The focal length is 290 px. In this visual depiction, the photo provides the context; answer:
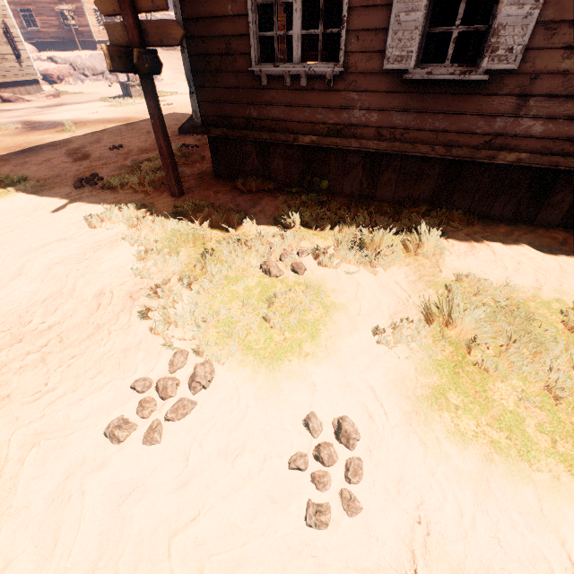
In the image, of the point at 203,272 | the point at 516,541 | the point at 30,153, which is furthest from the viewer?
the point at 30,153

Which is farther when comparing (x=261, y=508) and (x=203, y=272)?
(x=203, y=272)

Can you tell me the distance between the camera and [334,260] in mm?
3543

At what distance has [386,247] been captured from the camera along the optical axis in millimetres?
3385

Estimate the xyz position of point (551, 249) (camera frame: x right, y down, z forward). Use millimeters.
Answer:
(3377, -476, 3670)

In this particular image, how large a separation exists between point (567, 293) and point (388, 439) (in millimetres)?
2677

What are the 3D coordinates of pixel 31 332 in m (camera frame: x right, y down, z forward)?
(-2.45, 0.43, 2.75)

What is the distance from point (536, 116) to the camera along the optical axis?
344 cm

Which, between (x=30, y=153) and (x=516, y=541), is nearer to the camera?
(x=516, y=541)

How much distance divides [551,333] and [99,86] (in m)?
32.9

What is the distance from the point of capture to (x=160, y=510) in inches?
65.7

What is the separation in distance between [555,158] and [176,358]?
4.88 m

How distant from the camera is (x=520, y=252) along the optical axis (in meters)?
3.66

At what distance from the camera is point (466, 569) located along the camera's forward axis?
4.70ft

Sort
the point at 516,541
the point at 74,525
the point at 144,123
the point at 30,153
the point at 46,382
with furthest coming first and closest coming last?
the point at 144,123
the point at 30,153
the point at 46,382
the point at 74,525
the point at 516,541

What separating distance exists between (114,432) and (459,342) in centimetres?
274

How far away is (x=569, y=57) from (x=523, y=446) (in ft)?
13.1

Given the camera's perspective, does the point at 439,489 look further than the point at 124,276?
No

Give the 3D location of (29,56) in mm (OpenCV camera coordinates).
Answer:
(-17814, -15955, 19828)

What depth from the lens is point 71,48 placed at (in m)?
29.4

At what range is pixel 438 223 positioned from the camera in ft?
13.9

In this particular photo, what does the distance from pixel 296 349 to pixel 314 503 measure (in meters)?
1.11

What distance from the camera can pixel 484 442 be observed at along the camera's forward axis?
1907 millimetres
